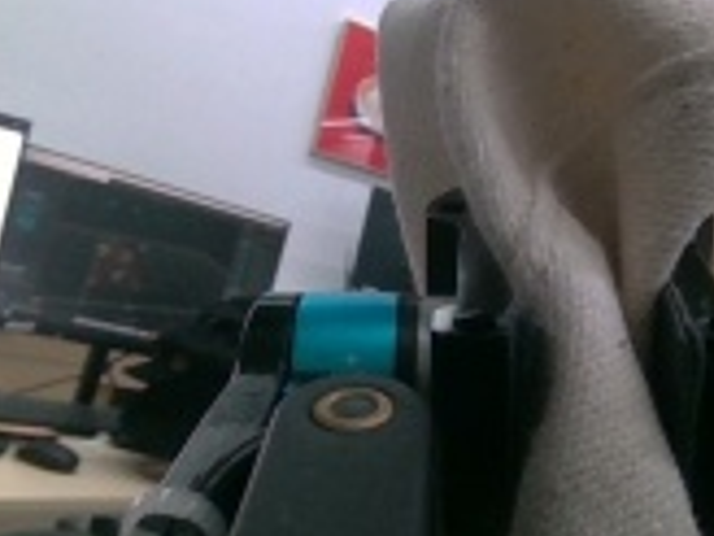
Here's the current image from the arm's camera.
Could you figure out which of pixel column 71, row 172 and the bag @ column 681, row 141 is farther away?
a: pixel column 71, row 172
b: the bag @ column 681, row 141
a
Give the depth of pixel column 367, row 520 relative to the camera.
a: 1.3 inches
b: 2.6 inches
b
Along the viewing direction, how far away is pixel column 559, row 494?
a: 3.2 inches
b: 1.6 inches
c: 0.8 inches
a
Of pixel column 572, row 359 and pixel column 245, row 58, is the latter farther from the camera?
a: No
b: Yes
b
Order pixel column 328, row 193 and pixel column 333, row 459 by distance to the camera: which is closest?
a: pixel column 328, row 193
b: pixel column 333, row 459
b
